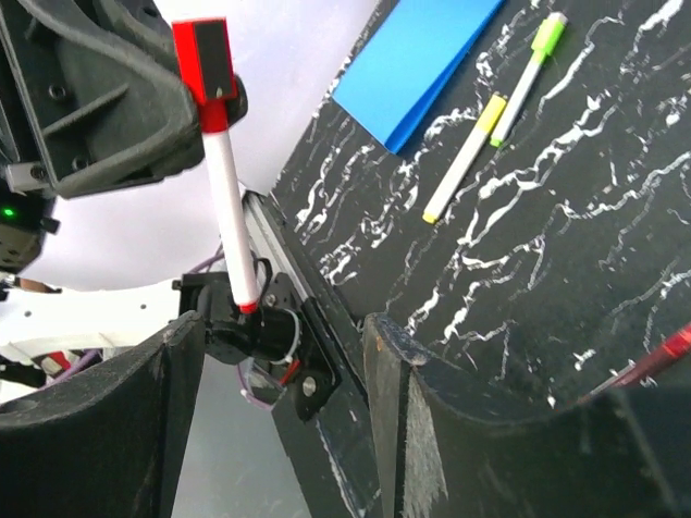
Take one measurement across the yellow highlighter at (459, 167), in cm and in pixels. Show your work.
Real size: about 12.4 cm
Endpoints: (427, 222), (502, 97)
Size in the image = sqrt((502 - 427)^2 + (222 - 97)^2) = 146 px
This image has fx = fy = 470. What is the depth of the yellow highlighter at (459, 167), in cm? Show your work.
Distance = focal length * real size / size in the image = 470 * 12.4 / 146 = 39.9 cm
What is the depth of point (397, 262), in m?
0.462
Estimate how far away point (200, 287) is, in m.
0.476
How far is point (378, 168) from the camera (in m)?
0.530
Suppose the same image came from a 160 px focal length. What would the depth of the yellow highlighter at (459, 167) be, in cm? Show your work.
Distance = focal length * real size / size in the image = 160 * 12.4 / 146 = 13.6 cm
